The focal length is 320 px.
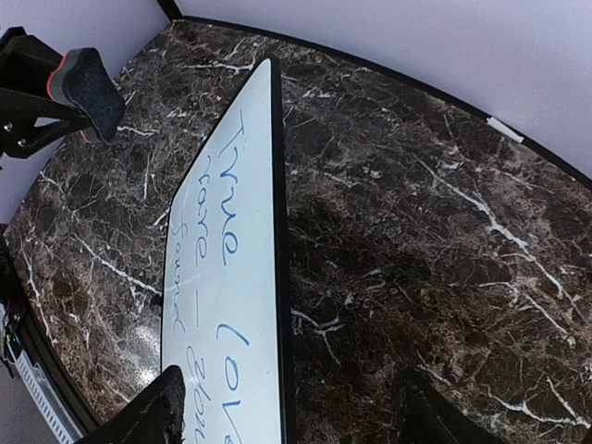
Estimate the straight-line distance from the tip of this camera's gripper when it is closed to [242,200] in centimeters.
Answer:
12.4

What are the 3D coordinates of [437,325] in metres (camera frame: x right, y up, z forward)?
(0.171, -0.116, 0.320)

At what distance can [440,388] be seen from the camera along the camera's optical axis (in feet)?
0.97

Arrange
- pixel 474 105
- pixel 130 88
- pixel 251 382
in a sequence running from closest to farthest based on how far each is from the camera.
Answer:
pixel 251 382
pixel 474 105
pixel 130 88

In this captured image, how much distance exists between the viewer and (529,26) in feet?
0.81

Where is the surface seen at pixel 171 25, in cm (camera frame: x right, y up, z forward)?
(-29.3, 49.8, 66.0)

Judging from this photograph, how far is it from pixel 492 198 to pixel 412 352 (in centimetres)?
22.0

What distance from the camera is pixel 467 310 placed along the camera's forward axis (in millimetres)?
317

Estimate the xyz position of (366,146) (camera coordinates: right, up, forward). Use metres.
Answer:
(0.108, 0.104, 0.417)

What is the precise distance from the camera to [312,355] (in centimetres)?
34.2

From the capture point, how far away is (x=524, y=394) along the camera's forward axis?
263 mm

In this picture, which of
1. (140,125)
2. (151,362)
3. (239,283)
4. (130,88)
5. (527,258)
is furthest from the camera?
(130,88)

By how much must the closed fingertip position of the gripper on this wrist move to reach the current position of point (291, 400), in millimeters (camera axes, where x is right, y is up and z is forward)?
(2, -25, 30)

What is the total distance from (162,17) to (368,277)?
0.81m

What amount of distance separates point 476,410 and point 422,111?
15.88 inches

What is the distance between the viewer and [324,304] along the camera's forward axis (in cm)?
35.9

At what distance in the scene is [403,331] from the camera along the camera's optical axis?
0.33 m

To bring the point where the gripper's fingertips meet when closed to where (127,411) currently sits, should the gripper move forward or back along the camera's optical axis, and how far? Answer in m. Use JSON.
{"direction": "back", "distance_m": 0.030}

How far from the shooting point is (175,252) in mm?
344

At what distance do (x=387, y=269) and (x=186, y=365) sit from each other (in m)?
0.24

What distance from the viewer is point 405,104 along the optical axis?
0.43 m

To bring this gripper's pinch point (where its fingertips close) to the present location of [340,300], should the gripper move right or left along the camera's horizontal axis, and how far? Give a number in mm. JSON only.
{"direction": "right", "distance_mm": 61}

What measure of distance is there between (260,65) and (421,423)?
23.2cm

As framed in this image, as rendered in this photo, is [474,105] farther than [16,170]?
No

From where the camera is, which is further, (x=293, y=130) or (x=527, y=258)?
(x=293, y=130)

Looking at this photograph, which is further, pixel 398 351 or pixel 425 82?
pixel 425 82

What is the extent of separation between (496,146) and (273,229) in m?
0.39
